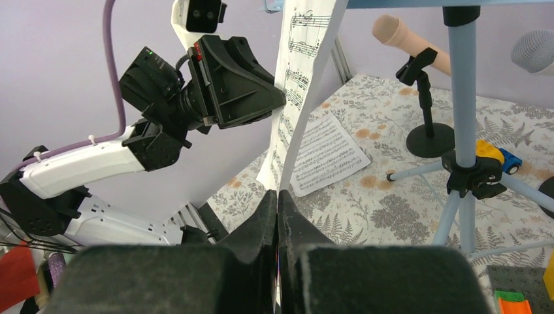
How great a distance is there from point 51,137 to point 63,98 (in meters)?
0.10

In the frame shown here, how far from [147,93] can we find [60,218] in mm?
279

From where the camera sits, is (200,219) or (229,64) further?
(200,219)

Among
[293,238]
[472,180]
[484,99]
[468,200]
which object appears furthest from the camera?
[484,99]

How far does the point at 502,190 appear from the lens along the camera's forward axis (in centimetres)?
30.9

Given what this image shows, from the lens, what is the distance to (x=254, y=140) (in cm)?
96.5

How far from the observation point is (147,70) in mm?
340

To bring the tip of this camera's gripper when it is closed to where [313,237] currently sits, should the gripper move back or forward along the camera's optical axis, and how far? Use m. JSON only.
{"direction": "back", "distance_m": 0.067}

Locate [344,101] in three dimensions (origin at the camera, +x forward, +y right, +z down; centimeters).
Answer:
(95.3, 21.9, -20.0)

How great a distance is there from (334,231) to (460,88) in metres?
0.43

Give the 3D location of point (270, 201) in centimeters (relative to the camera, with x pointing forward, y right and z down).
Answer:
(12.0, -0.4, 1.7)

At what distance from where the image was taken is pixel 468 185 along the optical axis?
315 millimetres

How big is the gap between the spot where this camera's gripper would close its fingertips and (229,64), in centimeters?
18.8

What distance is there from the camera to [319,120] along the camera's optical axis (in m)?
0.94

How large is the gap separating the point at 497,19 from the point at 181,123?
661mm

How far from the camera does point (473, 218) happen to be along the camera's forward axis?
14.88 inches

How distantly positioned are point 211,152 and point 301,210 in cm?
36.5

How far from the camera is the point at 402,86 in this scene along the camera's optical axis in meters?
0.88

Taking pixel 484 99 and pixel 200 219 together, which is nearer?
pixel 484 99

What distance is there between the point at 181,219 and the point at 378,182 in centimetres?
59.8

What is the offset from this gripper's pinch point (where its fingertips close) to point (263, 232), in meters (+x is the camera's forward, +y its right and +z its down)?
(-0.062, -0.004, 0.004)

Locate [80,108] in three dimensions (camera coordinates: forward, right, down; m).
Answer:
(0.663, -0.472, -0.123)

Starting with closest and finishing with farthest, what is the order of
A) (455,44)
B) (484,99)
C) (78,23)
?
(455,44) < (78,23) < (484,99)

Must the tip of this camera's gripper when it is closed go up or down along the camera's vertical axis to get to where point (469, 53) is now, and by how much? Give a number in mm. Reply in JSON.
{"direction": "up", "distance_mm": 105}

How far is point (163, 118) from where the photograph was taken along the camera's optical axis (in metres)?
0.37

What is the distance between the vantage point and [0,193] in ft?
1.33

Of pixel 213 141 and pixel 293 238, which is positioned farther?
pixel 213 141
